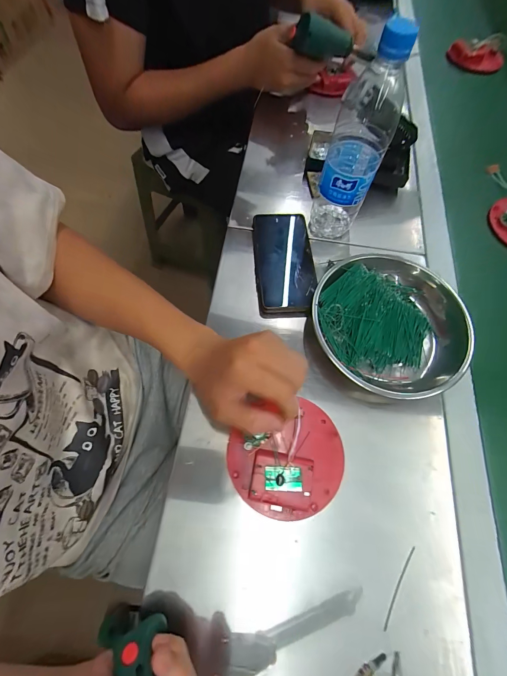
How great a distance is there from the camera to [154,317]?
1.062 ft

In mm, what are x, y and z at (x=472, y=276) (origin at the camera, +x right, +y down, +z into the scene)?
(407, -114, 550)

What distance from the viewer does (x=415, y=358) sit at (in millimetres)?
369

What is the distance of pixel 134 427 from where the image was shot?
419mm

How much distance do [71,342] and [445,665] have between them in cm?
51.1

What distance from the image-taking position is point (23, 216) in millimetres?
279

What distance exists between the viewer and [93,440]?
1.185ft

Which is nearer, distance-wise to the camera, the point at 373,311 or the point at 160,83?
the point at 373,311

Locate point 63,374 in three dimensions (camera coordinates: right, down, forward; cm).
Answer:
(-22.0, 4.2, 34.2)

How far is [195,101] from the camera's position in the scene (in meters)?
0.64

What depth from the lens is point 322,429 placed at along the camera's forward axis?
33.1cm

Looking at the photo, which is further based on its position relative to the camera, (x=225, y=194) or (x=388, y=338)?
(x=225, y=194)

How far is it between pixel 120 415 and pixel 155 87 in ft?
2.09

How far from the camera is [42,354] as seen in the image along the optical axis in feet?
1.04

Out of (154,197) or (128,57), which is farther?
(154,197)

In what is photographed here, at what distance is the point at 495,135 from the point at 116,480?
1211 millimetres

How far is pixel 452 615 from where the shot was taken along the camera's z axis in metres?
0.27

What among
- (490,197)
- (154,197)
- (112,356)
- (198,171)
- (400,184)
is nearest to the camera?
(112,356)

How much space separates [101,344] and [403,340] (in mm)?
397

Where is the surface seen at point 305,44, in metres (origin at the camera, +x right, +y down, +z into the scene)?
(0.086, -0.484, 0.487)

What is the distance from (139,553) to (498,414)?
601 millimetres

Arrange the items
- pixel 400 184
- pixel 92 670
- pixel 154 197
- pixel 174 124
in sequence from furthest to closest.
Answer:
pixel 154 197 → pixel 174 124 → pixel 400 184 → pixel 92 670

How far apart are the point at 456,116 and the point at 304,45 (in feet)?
1.96
